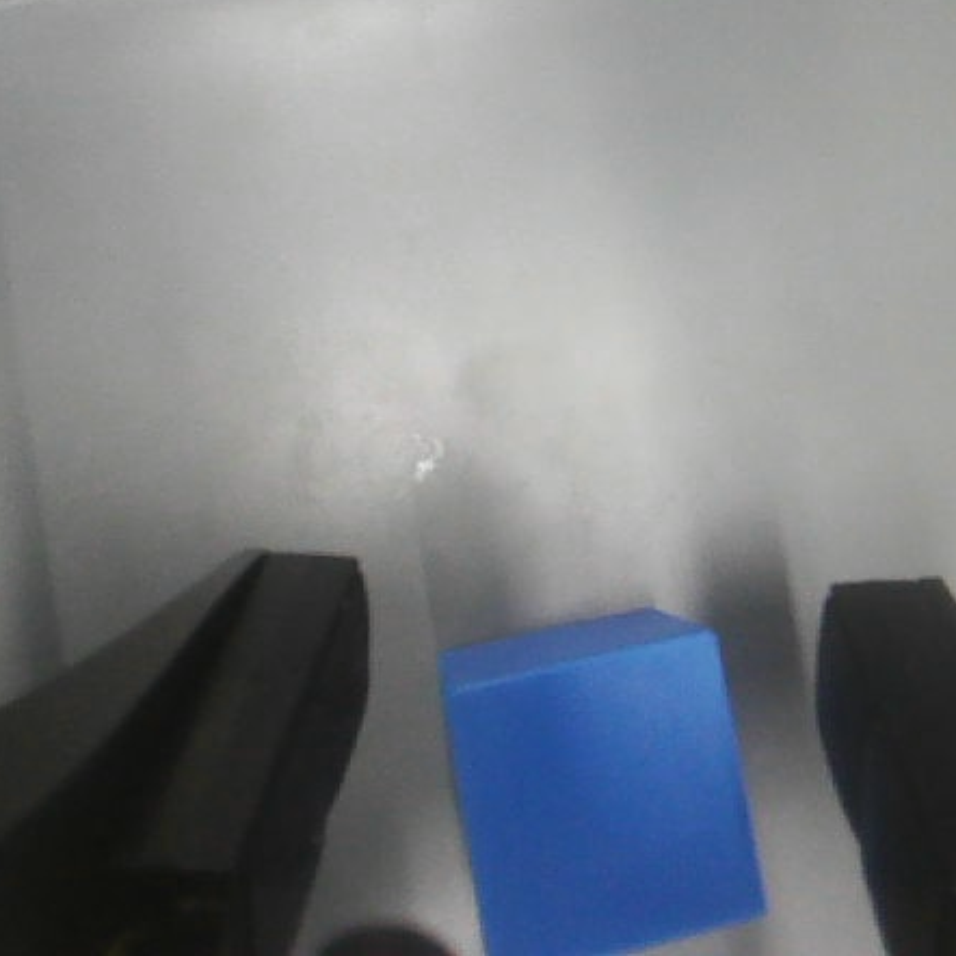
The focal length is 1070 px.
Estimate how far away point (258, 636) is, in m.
0.098
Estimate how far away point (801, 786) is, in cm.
16.3
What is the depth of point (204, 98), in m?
0.160
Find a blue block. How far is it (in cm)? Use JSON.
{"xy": [593, 727], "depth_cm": 13.2}
